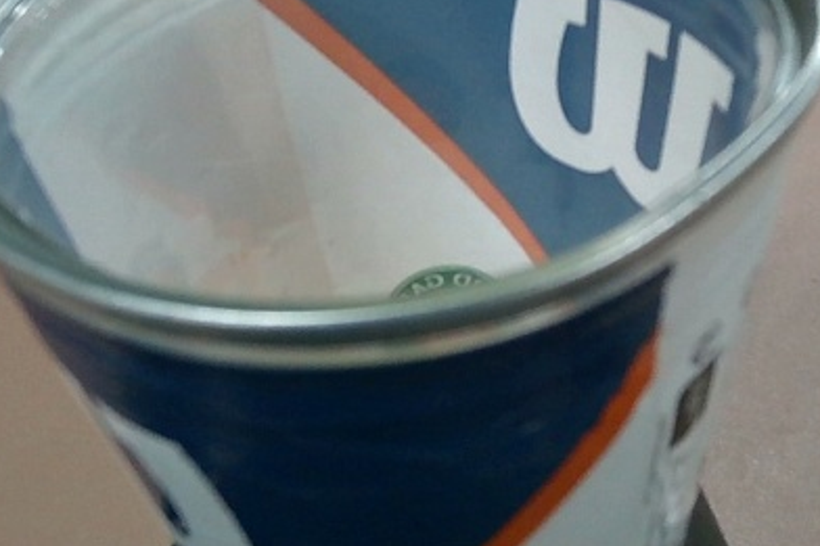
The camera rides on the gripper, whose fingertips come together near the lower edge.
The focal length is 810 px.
<question>Work out how far the gripper fingertips are from the can at (x=448, y=494).</question>
<answer>3.7in</answer>
